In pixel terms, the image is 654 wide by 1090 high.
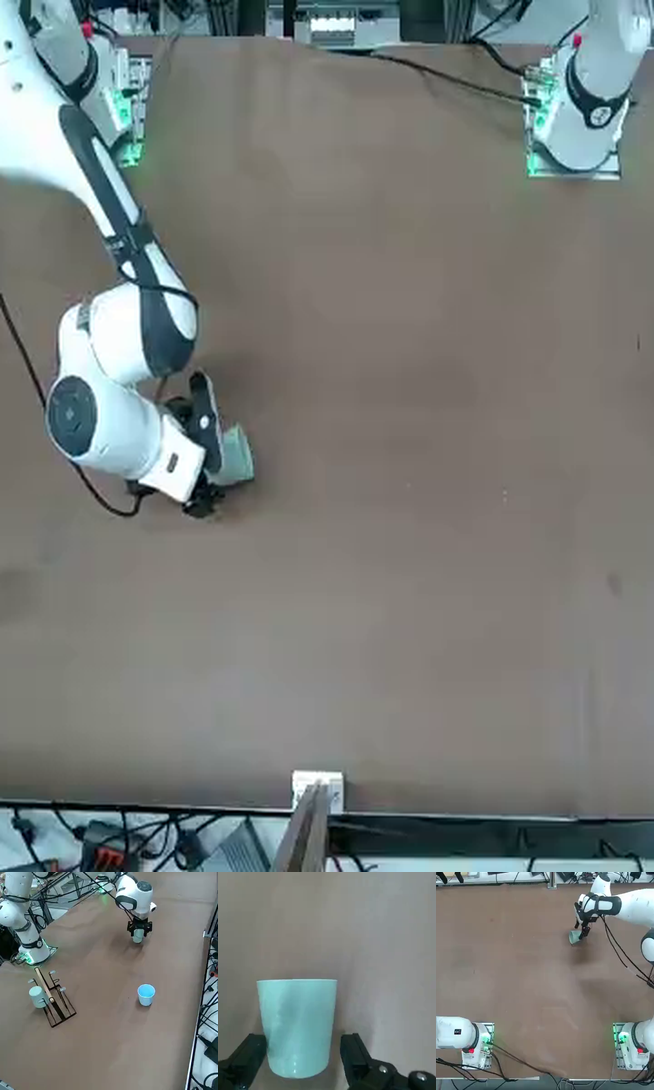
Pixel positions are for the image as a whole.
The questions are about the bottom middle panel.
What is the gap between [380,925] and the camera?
0.221m

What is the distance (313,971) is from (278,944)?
0.056 m

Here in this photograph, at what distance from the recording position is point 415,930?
21.9 cm

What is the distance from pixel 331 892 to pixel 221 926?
0.152 m

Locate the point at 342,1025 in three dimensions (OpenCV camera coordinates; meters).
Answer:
(0.018, 0.051, 0.200)

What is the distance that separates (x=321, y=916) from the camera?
0.224 m

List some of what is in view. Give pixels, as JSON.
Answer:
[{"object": "green cup", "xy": [297, 1026]}]

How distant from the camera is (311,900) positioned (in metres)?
0.228

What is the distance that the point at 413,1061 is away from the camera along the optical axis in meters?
0.193

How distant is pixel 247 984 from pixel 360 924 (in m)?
0.158

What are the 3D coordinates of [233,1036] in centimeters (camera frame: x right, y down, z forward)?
(-11.1, 6.6, 19.9)

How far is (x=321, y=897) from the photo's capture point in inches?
9.01

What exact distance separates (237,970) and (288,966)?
0.211ft

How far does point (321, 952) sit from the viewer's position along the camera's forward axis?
21.5cm

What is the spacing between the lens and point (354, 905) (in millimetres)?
226

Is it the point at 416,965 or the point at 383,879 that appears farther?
the point at 383,879

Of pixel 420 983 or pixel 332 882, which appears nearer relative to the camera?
pixel 420 983
